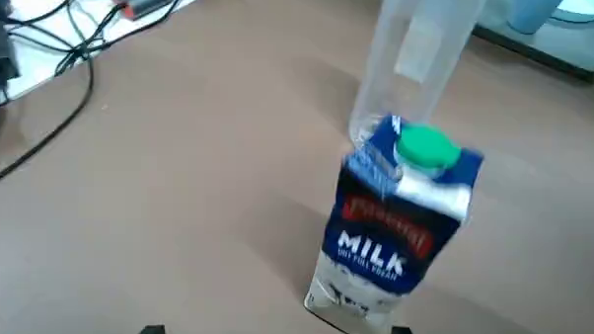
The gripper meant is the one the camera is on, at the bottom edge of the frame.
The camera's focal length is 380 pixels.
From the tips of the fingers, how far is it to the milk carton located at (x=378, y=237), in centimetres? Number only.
9.7

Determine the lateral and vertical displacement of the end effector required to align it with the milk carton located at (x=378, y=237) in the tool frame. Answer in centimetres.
5.3 to the right, then 2.3 up

